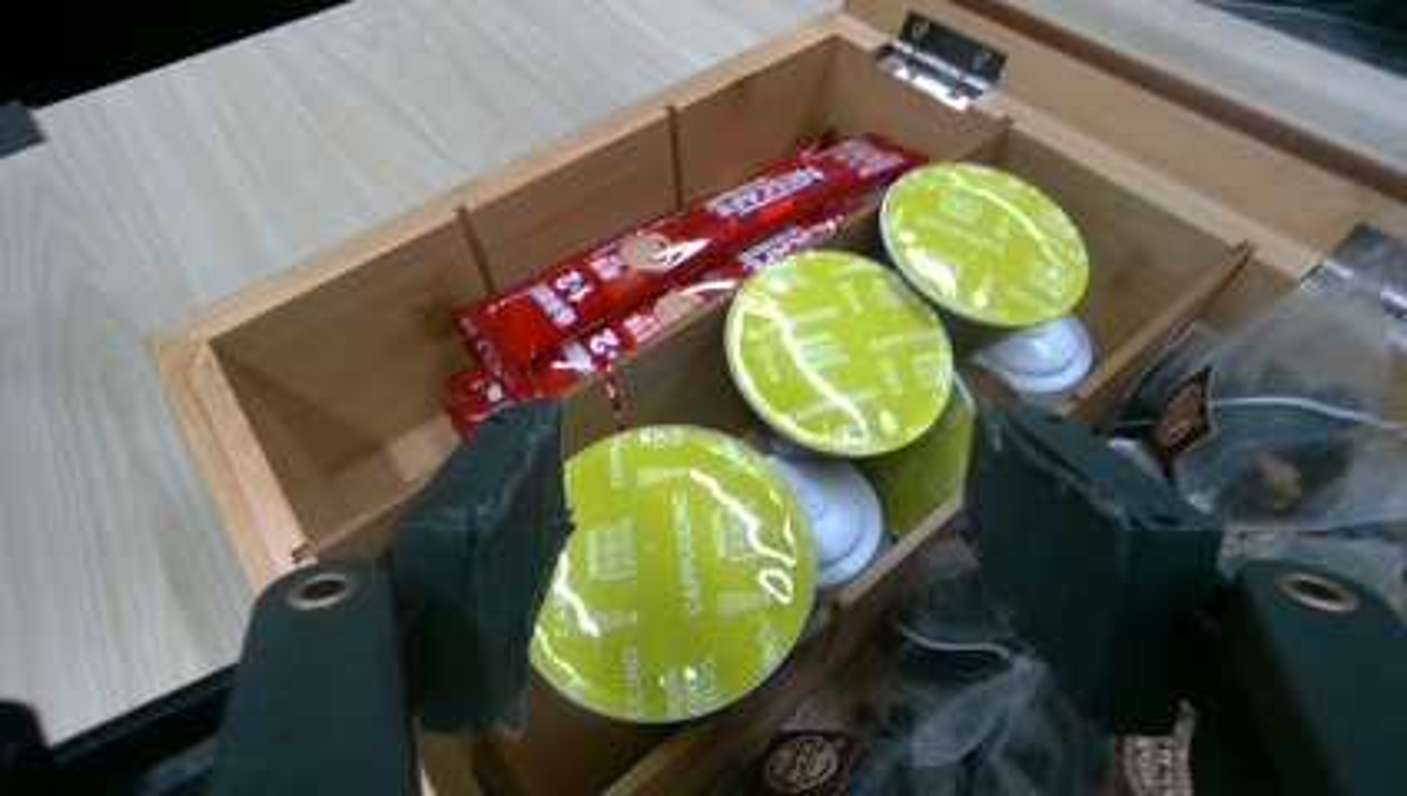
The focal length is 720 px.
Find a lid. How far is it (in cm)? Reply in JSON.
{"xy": [675, 605], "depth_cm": 11.8}
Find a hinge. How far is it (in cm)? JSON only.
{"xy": [934, 58], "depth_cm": 22.6}
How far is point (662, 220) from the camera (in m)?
0.211
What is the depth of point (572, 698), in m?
0.112
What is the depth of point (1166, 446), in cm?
16.2
